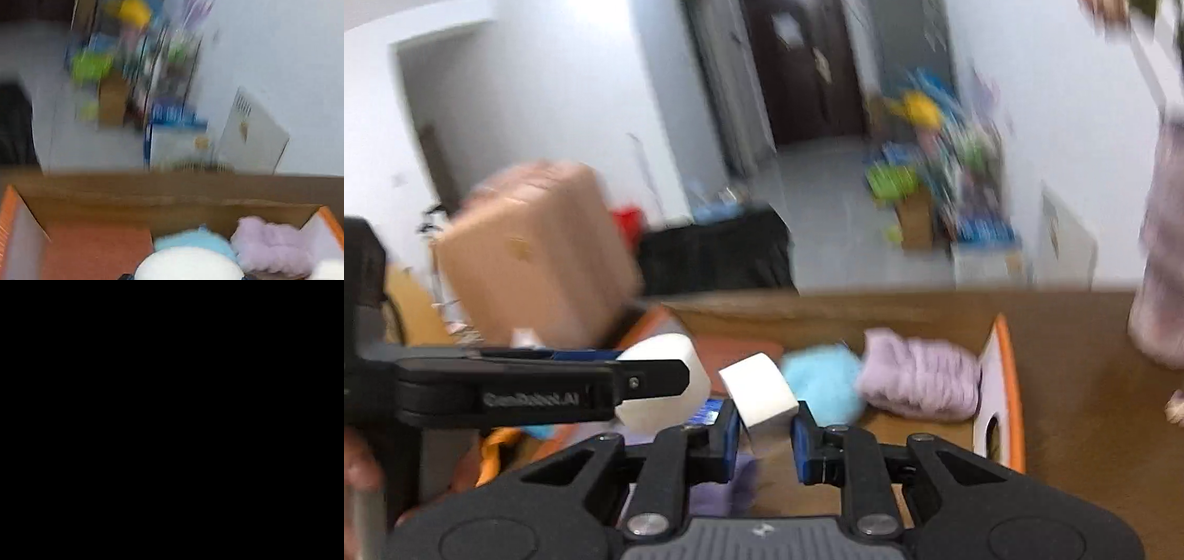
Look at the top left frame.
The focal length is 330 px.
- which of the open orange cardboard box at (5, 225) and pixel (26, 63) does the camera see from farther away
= pixel (26, 63)
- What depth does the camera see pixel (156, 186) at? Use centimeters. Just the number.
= 40.7
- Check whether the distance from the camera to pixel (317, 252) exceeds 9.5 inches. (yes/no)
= yes
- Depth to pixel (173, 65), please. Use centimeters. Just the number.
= 188.2
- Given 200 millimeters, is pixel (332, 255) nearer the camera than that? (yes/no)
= no
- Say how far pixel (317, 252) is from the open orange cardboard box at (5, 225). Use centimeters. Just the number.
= 31.6
